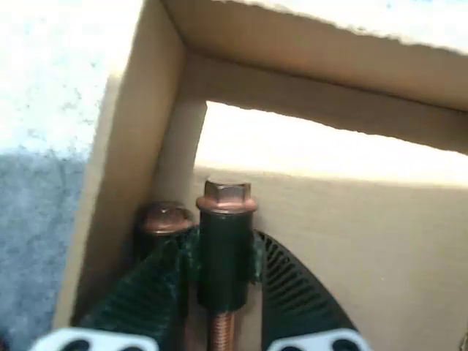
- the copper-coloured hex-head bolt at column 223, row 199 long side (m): 0.018
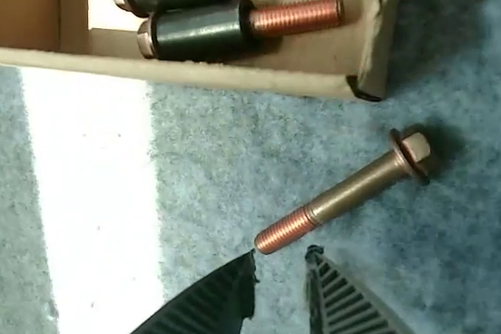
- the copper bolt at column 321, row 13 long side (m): 0.031
